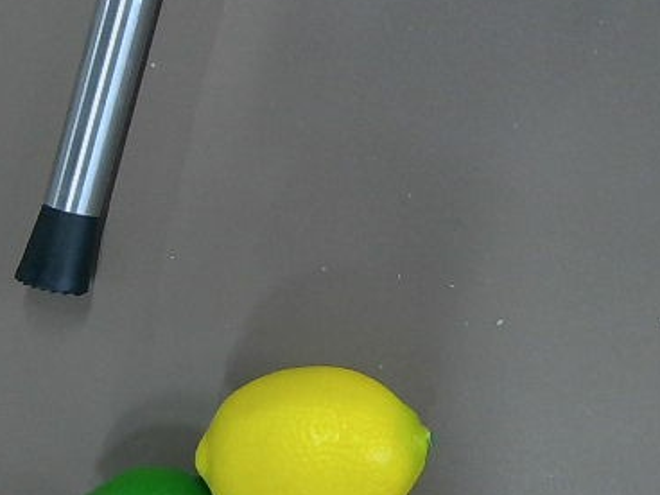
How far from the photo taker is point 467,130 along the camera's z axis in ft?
1.156

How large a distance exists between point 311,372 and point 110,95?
0.146 metres

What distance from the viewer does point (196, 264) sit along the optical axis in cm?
37.2

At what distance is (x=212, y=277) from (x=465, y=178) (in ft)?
0.392

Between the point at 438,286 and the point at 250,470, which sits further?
the point at 438,286

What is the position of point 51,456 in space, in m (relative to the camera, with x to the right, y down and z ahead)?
(-0.129, 0.096, 0.387)

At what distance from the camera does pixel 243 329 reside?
0.371m

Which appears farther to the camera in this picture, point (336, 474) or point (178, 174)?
point (178, 174)

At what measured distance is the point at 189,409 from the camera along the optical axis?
1.235 ft

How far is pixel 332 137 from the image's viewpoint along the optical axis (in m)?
0.360

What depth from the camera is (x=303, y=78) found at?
36.0cm

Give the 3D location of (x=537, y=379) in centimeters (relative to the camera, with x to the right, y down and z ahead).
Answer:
(8.6, 5.5, 35.5)

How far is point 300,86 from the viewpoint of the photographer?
360 mm

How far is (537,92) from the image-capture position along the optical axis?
348 millimetres

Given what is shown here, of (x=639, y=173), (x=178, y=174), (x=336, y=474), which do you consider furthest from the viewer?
(x=178, y=174)

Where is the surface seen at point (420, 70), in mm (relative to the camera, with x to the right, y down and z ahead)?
(39, -76, 353)

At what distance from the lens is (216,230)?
37.0cm

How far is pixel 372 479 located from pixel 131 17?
0.702ft

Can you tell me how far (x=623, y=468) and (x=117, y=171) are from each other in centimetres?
25.2

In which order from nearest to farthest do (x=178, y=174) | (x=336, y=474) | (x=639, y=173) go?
(x=336, y=474) → (x=639, y=173) → (x=178, y=174)

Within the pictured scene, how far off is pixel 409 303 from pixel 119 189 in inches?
5.53

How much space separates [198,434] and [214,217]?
0.320ft

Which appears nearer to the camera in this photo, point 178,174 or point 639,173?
point 639,173
